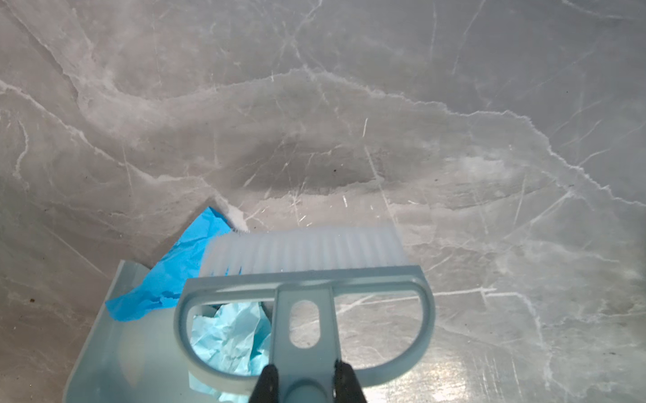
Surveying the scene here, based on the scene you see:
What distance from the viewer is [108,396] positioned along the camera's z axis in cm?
21.6

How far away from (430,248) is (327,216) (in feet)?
0.23

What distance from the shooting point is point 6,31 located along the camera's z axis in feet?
0.72

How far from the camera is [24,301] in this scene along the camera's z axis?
22.2 centimetres

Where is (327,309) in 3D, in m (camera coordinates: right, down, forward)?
(0.001, 0.035, 0.102)

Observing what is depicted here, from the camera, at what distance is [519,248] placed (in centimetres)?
19.8

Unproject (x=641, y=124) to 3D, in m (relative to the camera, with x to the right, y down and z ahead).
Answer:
(0.190, -0.043, 0.193)

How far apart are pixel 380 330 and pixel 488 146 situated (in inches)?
5.20

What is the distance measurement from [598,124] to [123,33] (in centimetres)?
32.1

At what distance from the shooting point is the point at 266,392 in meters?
0.07

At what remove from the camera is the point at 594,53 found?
0.20 m

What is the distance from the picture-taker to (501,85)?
198 millimetres

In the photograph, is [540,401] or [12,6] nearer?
[540,401]

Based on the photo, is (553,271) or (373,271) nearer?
(373,271)

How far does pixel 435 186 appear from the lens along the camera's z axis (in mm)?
201

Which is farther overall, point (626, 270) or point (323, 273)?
point (626, 270)

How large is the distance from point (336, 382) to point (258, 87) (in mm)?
182

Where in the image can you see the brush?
(306,273)
